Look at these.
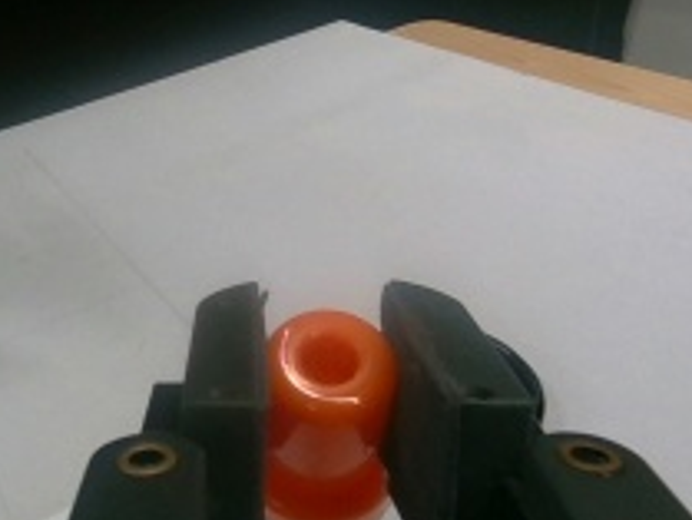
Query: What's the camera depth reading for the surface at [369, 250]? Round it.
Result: Roughly 33 centimetres.
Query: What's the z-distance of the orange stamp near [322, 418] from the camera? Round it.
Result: That's 9 centimetres.
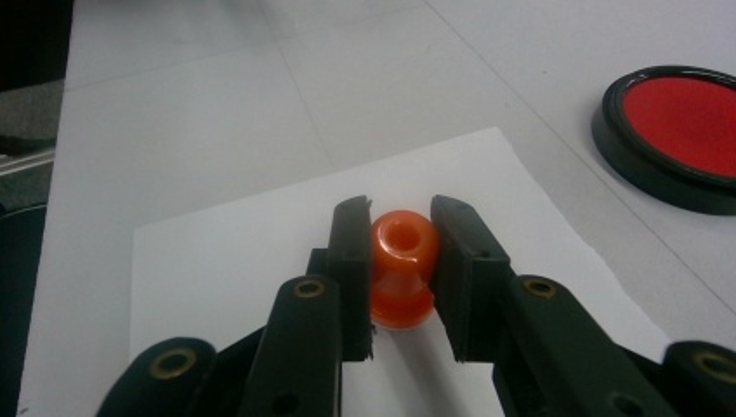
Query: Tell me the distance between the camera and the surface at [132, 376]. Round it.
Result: About 5 centimetres.
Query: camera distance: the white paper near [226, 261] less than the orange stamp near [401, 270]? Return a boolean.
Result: false
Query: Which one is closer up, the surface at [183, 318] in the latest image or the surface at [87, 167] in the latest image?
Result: Closer: the surface at [183, 318] in the latest image
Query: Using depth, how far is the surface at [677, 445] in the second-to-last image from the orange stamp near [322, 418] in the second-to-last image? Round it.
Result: Looks like 18 centimetres.
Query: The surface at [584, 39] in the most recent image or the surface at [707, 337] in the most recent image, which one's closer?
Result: The surface at [707, 337] in the most recent image is closest.
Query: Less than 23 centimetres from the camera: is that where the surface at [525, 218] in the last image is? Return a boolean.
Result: true
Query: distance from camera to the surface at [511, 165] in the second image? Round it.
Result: 15 centimetres, roughly.
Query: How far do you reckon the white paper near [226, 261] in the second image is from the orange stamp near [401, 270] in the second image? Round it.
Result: Around 7 centimetres.
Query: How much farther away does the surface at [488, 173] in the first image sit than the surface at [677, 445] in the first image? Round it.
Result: Around 16 centimetres deeper.
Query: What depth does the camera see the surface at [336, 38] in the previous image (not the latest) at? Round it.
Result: It's about 59 centimetres away.
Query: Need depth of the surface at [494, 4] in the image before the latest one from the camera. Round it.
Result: That's 110 centimetres.
